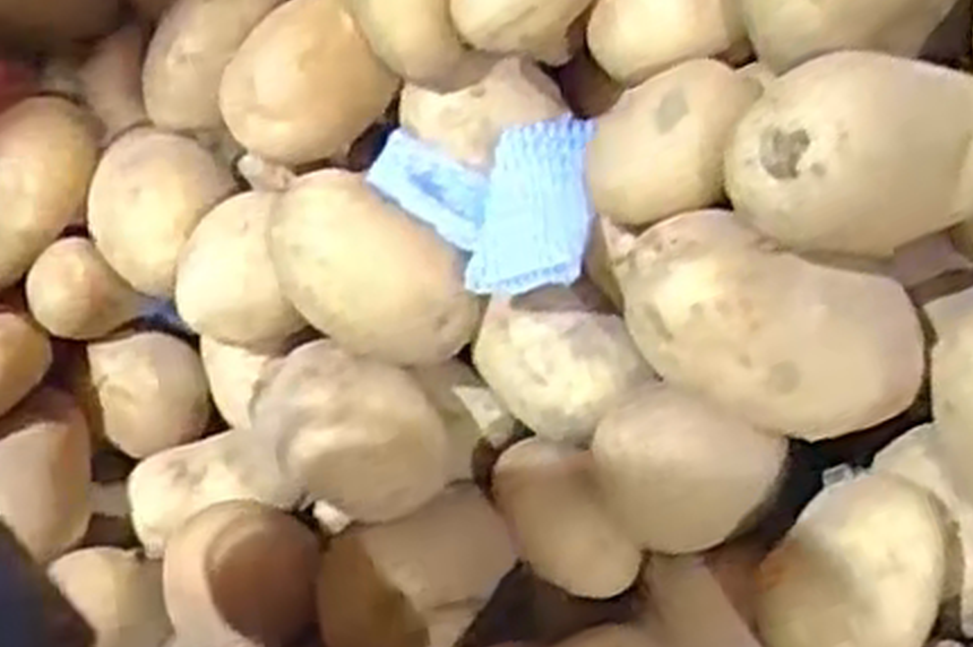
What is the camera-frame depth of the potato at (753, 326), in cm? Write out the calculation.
Edge pixels: (615, 264), (922, 388)
Actual span across the line of sight ≈ 13.4 cm
Span in pixels = √((922 − 615)² + (388 − 264)²) = 331 px
Focal length ≈ 1330 px
Depth = focal length × actual span / span in pixels = 1330 × 13.4 / 331 = 53.8 cm
